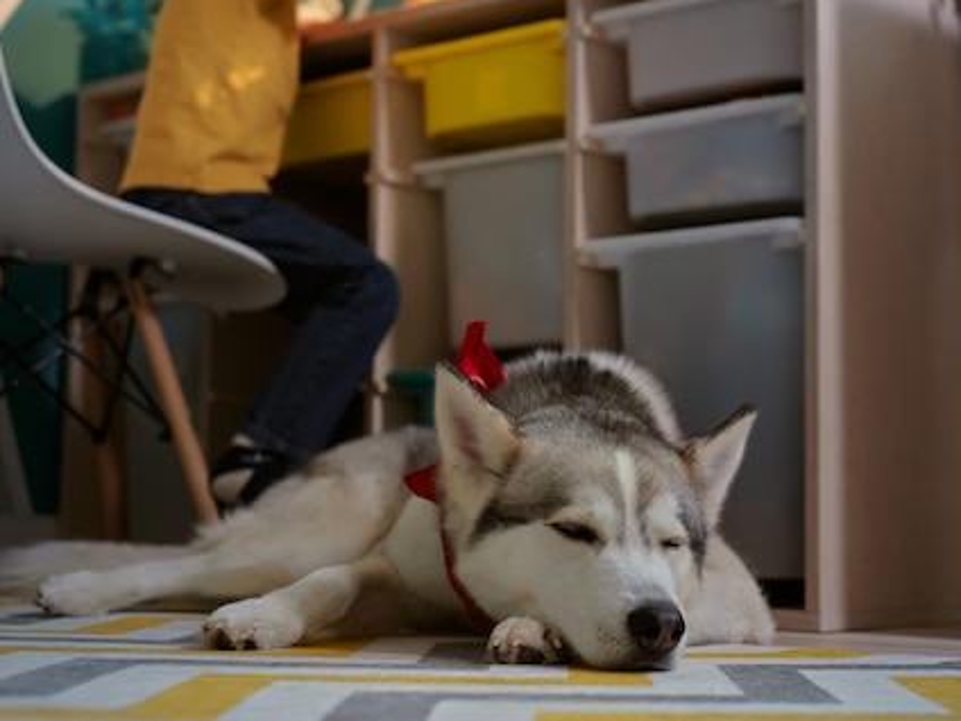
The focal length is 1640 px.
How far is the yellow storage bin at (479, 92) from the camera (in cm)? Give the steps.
Edges: (391, 62), (565, 26)
Actual size ≈ 31.0 cm
Size in pixels = √((565 − 391)² + (62 − 26)²) = 178 px
Distance = focal length × actual size ÷ size in pixels = 1640 × 31.0 ÷ 178 = 285.6 cm
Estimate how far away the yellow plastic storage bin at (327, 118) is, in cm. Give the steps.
Edges: (368, 71), (283, 166)
Actual size ≈ 24.6 cm
Size in pixels = √((368 − 283)² + (166 − 71)²) = 127 px
Distance = focal length × actual size ÷ size in pixels = 1640 × 24.6 ÷ 127 = 317.7 cm
